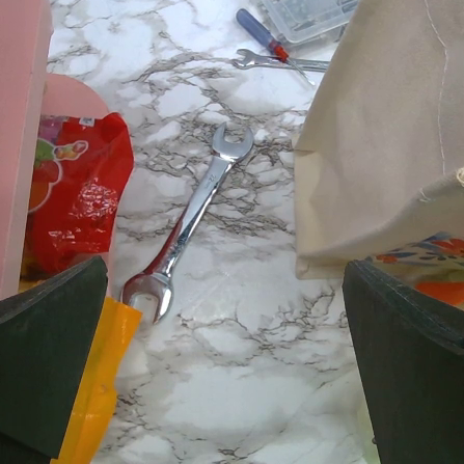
Determine whether the gripper is lined up with the screwdriver at 246,20 to a tolerance of 3.6 centimetres. no
Which side of the fingers is the wrench at 152,282 on, and how far over, in centimetres? left: 7.9 centimetres
The tote at 403,90: left or right of the hand? right
Ignoring left-right and up-down, how far ahead of the fingers along the gripper's pointing direction is the wrench at 152,282, in centimetres? 11.8 centimetres
How far ahead of your fingertips is the screwdriver at 246,20, counting only the way the gripper faces, in centimetres? 40.5 centimetres
How far does the hand need to go straight ahead to be even with the tote at 403,90, in centimetres? 11.2 centimetres
